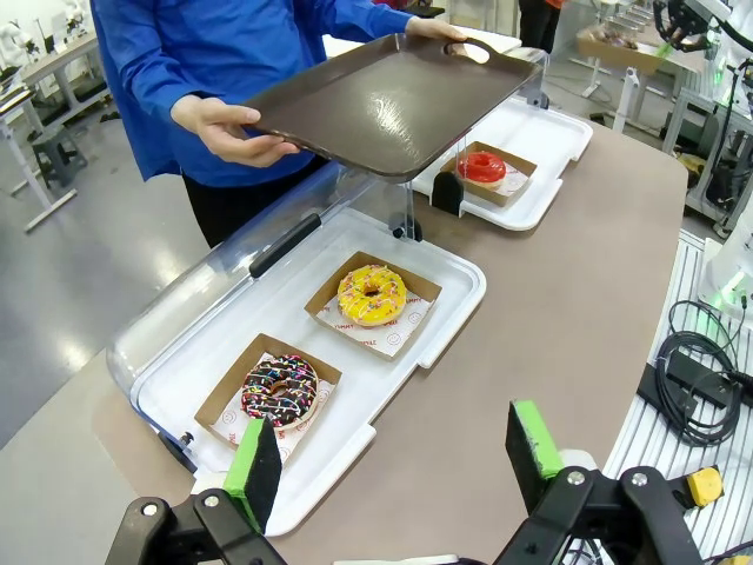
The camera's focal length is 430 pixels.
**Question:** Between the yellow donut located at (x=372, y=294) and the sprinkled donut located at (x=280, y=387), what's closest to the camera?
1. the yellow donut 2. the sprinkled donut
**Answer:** 2

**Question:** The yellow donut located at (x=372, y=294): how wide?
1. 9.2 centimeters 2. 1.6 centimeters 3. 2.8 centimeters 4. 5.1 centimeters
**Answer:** 1

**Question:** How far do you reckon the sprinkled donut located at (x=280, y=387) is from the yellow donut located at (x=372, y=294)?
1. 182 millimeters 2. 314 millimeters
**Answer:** 1

